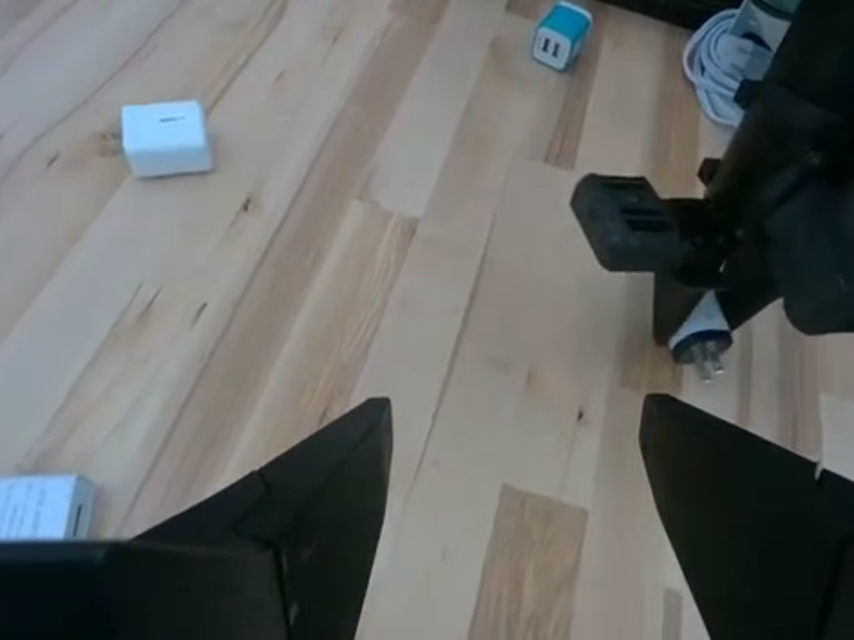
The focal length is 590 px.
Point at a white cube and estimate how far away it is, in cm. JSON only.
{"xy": [163, 127], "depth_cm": 34.2}
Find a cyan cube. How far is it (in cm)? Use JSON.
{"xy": [565, 26], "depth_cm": 44.8}
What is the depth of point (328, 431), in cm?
8.8
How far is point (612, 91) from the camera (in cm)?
46.6
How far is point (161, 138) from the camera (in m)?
0.339
